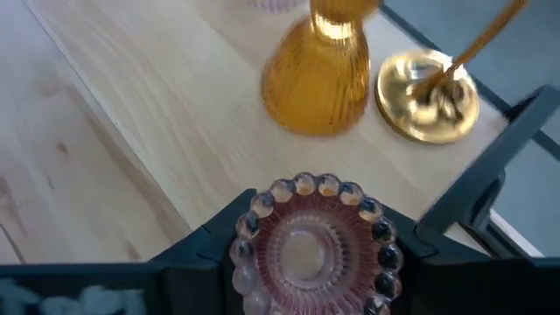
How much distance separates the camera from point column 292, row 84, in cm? approx. 15.4 centimeters
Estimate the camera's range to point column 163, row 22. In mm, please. approx. 194 millimeters
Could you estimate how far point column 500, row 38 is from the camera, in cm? approx. 150.4 centimeters
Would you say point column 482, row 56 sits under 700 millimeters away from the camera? no
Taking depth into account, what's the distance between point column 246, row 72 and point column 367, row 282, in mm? approx. 150 millimeters
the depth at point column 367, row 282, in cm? approx. 6.6 centimeters
